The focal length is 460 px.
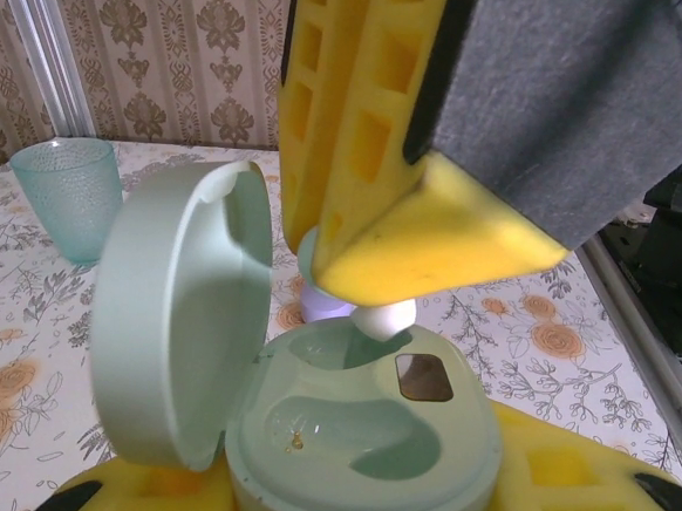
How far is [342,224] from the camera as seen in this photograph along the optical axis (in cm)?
7.2

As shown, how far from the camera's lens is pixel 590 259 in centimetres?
44.8

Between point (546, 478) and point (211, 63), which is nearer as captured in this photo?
point (546, 478)

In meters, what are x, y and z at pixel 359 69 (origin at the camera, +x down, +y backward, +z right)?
(-0.028, -0.068, 0.003)

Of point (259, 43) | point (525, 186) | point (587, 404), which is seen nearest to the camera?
point (525, 186)

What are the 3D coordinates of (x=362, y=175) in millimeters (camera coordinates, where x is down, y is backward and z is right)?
(-12, -68, 3)

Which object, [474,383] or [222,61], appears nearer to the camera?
[474,383]

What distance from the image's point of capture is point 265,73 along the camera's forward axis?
667 mm

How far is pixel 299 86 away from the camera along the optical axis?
90 millimetres

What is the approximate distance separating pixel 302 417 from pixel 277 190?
0.51 m

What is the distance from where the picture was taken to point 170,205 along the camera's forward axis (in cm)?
5.4

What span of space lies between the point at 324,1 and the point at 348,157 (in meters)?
0.04

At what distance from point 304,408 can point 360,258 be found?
2.4 cm

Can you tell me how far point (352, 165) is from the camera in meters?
0.07

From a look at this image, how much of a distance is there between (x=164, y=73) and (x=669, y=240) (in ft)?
2.22

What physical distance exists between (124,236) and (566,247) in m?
0.06

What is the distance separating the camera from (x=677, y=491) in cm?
5.6

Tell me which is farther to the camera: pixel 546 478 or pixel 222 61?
pixel 222 61

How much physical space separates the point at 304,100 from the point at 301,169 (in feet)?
0.05

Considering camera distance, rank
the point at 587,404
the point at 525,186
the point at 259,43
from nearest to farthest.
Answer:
1. the point at 525,186
2. the point at 587,404
3. the point at 259,43

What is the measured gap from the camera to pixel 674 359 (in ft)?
1.09

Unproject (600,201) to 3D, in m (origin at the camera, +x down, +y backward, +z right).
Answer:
(-0.008, -0.065, 0.038)

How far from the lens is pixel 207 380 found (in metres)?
0.07
